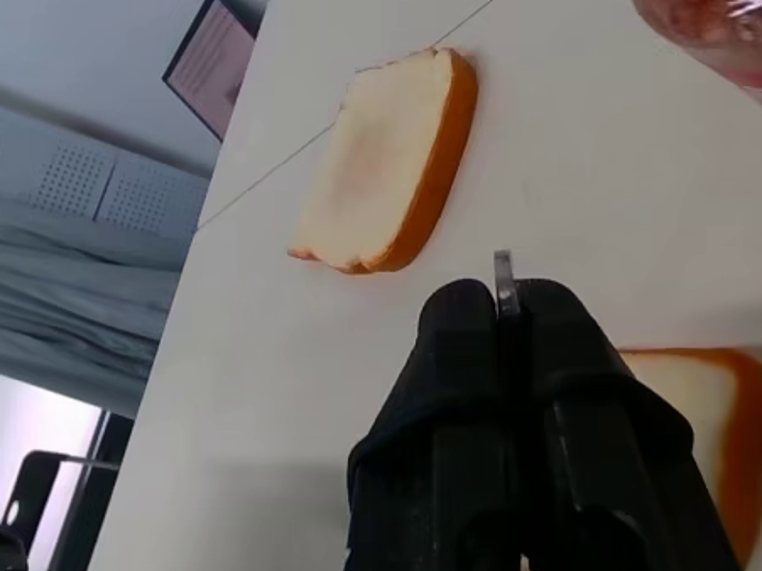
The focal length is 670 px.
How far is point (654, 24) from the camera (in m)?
0.096
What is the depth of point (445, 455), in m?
0.061
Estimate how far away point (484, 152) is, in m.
0.255
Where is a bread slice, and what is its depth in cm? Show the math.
Pixel: (399, 134)
Opposite edges: (349, 273), (432, 49)
Size in pixels = √((432 − 349)² + (273 − 49)²) = 239 px
Physical size ≈ 10.6 cm
Depth = focal length × physical size / size in pixels = 670 × 10.6 / 239 = 29.7 cm
